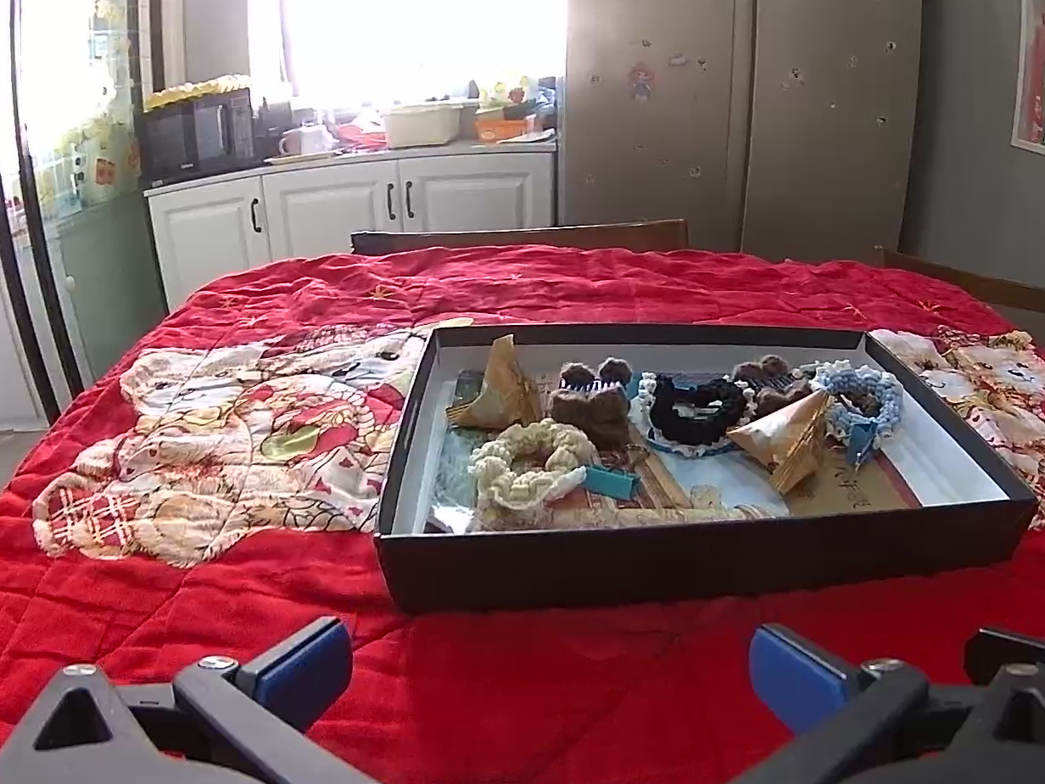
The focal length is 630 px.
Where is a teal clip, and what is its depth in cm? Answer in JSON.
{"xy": [611, 484], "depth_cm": 31.2}
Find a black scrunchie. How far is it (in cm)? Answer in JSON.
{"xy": [692, 413], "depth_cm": 35.2}
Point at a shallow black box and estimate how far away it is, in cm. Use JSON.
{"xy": [701, 566], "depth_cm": 25.2}
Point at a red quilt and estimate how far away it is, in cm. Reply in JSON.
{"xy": [226, 596], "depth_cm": 25.6}
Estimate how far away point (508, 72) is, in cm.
172.4
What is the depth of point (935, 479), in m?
0.324
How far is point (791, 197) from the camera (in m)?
1.391
